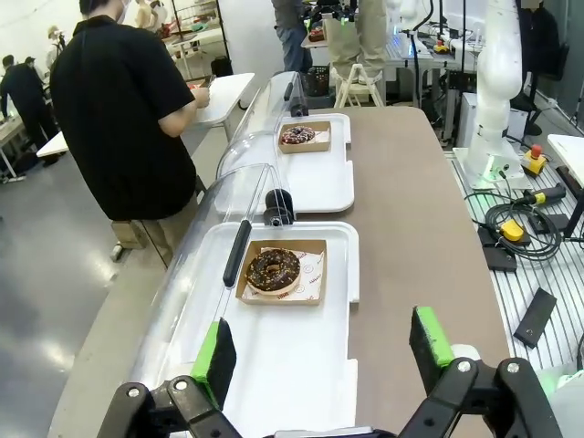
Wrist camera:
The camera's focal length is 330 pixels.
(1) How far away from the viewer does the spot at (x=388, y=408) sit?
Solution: ~39.4 cm
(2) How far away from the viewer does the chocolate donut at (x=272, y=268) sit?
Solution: ~58.2 cm
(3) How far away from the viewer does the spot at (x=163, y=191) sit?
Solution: ~87.9 cm
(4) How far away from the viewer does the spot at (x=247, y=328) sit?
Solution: ~49.4 cm
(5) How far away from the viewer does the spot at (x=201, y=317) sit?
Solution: ~51.2 cm
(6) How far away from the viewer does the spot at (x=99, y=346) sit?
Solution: ~136.1 cm
